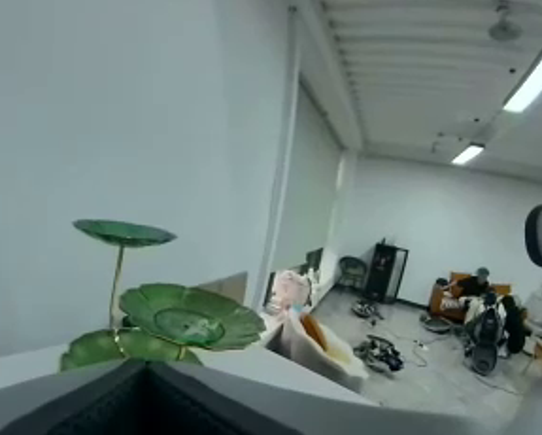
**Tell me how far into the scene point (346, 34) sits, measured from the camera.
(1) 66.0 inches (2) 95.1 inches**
(2)

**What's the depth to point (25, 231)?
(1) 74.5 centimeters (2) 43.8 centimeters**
(2)

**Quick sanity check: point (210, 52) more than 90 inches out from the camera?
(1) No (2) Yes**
(1)

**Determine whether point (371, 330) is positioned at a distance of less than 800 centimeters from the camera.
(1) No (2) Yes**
(2)

